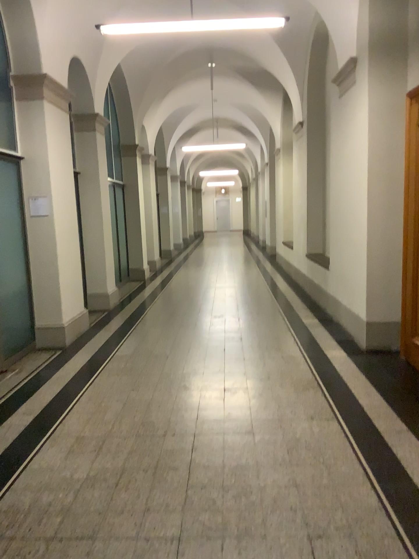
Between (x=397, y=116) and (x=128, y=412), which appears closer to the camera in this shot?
(x=128, y=412)

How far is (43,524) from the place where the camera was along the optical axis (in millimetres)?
2289

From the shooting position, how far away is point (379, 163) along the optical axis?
4.63m

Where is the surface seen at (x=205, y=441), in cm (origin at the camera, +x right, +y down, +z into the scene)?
(-2, 111, 306)

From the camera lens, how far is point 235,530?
2193 millimetres

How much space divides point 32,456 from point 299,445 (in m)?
1.69

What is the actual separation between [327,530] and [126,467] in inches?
47.6

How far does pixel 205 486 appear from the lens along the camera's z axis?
2551 mm

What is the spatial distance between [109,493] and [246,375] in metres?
1.95

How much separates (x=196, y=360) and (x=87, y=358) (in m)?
1.17

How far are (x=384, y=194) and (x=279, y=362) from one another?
6.55 ft

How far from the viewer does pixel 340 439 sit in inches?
120

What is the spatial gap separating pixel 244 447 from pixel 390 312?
260cm

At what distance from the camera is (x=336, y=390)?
3.83 metres

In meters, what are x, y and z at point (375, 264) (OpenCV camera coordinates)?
(1.72, -0.09, 4.78)

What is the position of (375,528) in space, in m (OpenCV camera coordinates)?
(0.78, 1.20, 2.18)

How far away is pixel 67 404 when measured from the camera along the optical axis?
3740mm

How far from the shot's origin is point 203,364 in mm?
4543

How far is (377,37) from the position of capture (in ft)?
14.7
